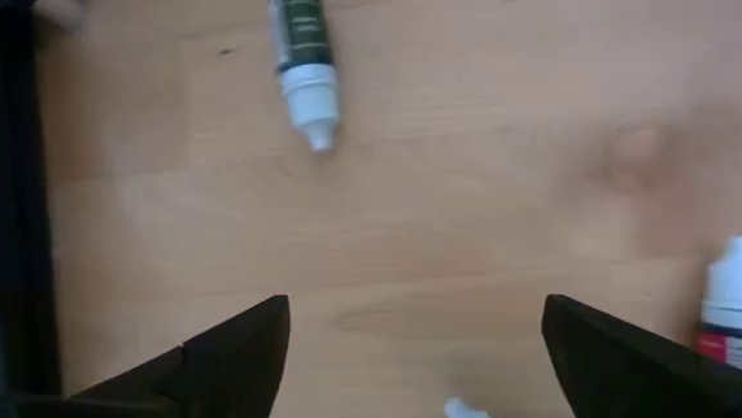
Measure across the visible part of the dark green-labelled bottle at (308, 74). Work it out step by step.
Real span ≈ 1.8 cm
Opposite edges: (279, 78), (337, 71)
Span in pixels = √((337 − 279)² + (78 − 71)²) = 58 px
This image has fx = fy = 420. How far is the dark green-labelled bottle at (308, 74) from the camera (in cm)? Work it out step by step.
Distance from the camera = focal length × real span ÷ span in pixels = 420 × 1.8 ÷ 58 = 13.0 cm
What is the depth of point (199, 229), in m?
0.151
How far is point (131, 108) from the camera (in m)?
0.154
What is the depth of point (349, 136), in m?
0.145
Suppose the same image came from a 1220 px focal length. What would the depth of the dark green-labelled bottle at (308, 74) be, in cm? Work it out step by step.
Distance from the camera = focal length × real span ÷ span in pixels = 1220 × 1.8 ÷ 58 = 37.9 cm
